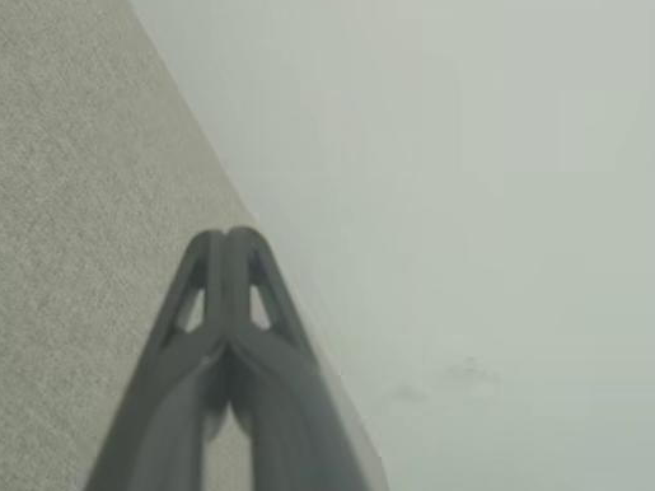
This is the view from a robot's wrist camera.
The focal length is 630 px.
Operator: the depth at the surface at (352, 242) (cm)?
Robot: 78.3 centimeters from the camera.
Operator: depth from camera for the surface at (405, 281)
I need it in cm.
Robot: Looks like 83.2 centimeters.
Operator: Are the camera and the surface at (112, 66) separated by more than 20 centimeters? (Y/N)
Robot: Y
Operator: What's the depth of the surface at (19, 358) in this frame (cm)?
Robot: Somewhere near 20.8 centimeters.
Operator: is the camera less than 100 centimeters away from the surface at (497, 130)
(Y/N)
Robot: Y
